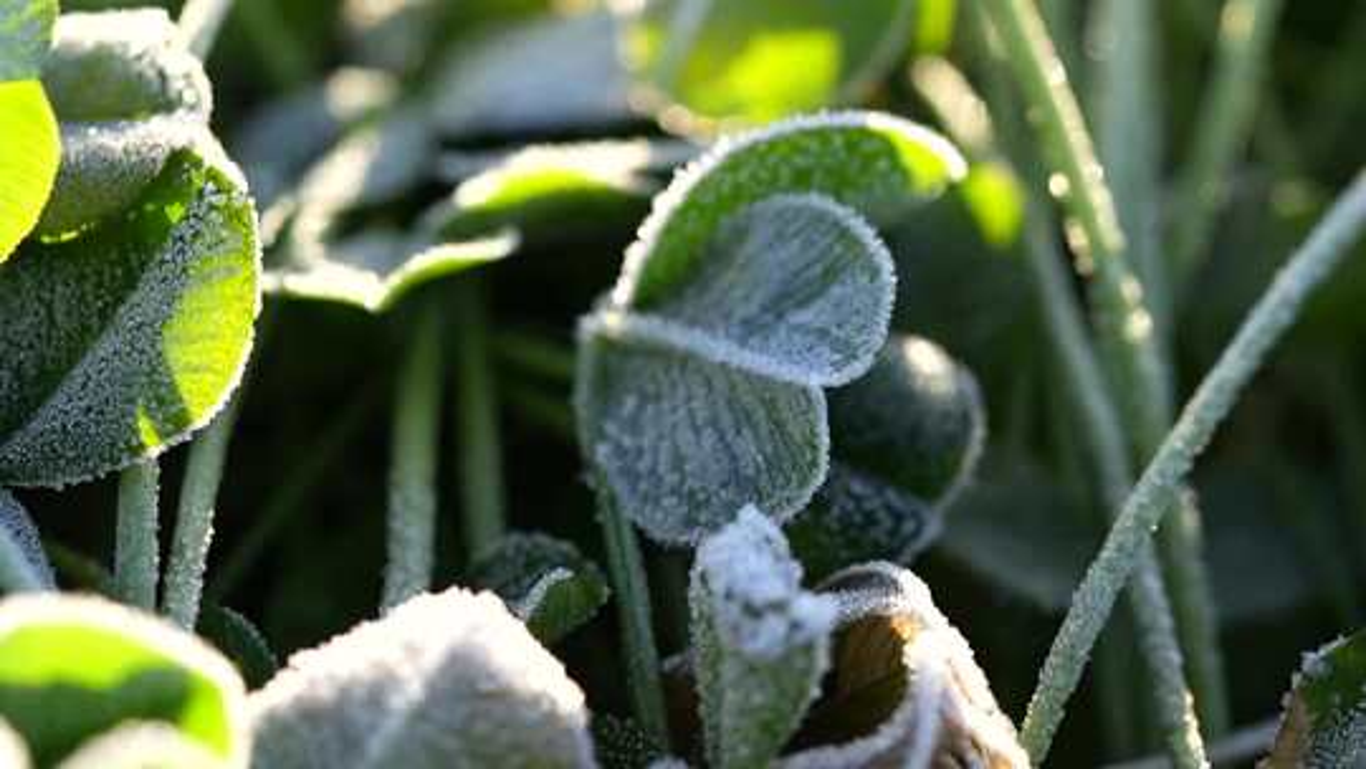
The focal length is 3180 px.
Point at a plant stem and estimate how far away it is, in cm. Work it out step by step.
Location: (416, 464)
Edges: (403, 600), (428, 304)
Apparent span = √((428 - 403)² + (600 - 304)²) = 297 px
Physical span ≈ 1.5 cm
Distance from the camera = focal length · physical span / apparent span = 3180 · 1.5 / 297 = 16.1 cm
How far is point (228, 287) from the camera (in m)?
0.141
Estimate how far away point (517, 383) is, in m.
0.178
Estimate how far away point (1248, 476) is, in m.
0.196
